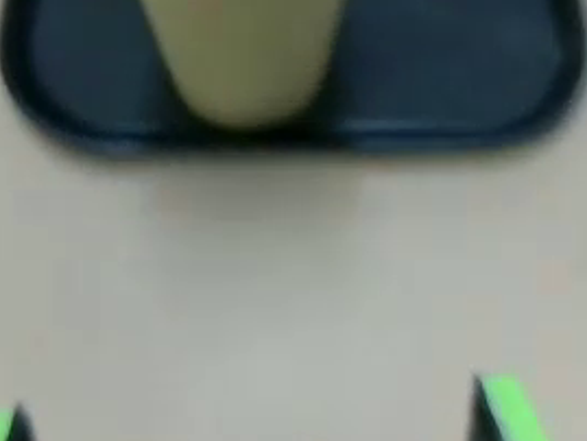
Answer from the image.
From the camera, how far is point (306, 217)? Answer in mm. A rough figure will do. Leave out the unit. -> 324
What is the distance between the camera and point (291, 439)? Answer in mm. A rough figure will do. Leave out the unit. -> 300
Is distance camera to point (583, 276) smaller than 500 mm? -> Yep.
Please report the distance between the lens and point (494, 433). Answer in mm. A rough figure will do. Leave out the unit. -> 124
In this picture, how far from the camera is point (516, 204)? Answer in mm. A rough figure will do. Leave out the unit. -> 328
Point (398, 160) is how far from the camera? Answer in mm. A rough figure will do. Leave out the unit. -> 332
